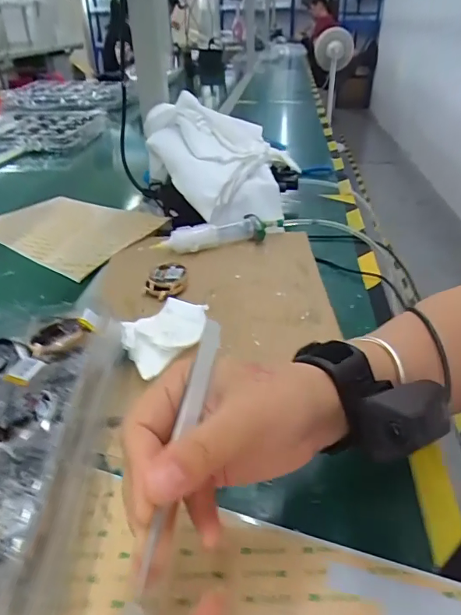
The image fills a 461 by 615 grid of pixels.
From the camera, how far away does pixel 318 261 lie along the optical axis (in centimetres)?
55.7

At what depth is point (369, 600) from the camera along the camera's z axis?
23.8cm

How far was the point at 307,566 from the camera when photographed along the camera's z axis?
255mm

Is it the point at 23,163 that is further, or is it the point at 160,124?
the point at 23,163

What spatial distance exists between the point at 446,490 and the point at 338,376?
111 mm

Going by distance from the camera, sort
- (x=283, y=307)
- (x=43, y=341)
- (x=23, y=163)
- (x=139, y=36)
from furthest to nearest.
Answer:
(x=23, y=163) > (x=139, y=36) > (x=283, y=307) > (x=43, y=341)

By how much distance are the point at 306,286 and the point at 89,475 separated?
295mm

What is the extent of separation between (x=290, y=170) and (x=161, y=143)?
0.210 m

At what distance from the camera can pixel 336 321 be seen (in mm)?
440

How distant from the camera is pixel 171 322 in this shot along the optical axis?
1.395ft

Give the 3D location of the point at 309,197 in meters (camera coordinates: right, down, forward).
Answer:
(0.132, -0.184, 0.745)

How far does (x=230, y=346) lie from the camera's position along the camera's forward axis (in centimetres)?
40.7

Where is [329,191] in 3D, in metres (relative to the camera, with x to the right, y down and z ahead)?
(0.167, -0.196, 0.759)

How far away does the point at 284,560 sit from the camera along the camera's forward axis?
0.847ft

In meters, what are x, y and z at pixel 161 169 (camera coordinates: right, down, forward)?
(-0.105, -0.210, 0.678)

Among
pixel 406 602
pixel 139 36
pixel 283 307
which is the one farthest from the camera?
pixel 139 36

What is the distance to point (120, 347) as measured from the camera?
0.381m

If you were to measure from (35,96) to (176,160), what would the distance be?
4.484ft

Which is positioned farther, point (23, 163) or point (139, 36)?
point (23, 163)

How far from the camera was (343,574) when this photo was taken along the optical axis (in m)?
0.250

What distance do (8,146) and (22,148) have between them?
34 mm

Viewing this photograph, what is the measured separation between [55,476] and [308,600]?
0.156m

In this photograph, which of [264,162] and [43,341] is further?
[264,162]
